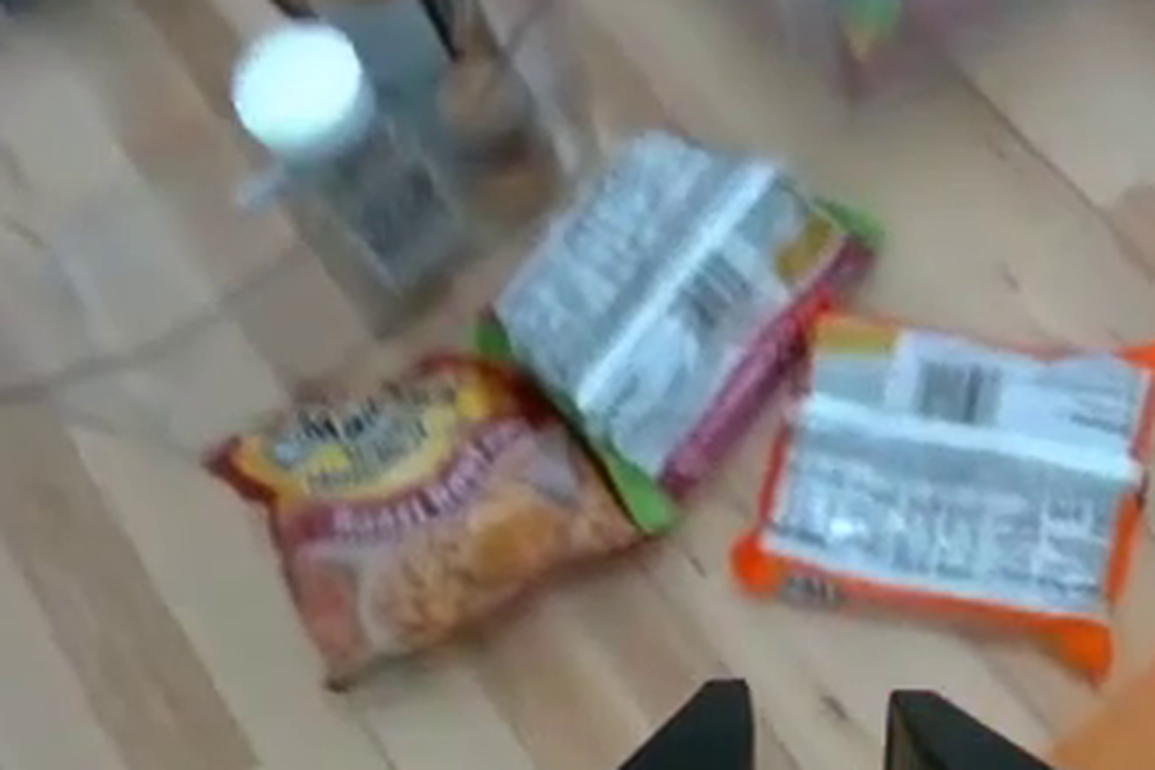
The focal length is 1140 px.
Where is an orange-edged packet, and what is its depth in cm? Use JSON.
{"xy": [950, 488], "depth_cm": 40.9}
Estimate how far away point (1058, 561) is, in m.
0.395
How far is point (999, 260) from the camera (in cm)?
45.6
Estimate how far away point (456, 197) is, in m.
0.449
